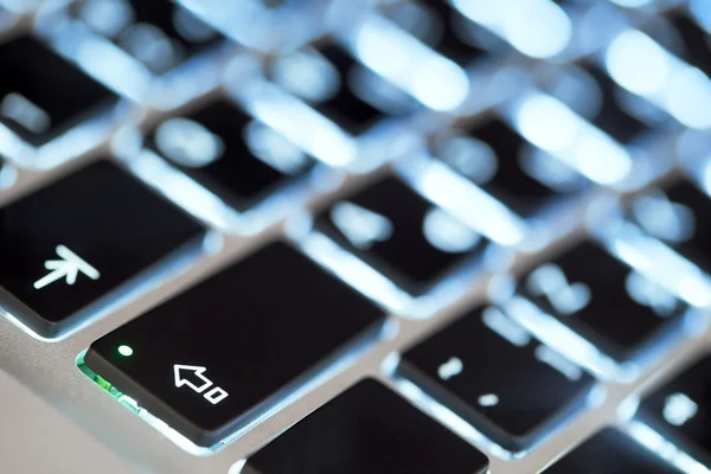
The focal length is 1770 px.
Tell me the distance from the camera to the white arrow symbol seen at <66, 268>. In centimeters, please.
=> 15.0cm
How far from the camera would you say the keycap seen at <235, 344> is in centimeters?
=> 15.0cm
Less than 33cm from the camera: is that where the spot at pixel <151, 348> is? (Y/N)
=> Y
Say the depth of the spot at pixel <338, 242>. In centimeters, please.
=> 16.0cm
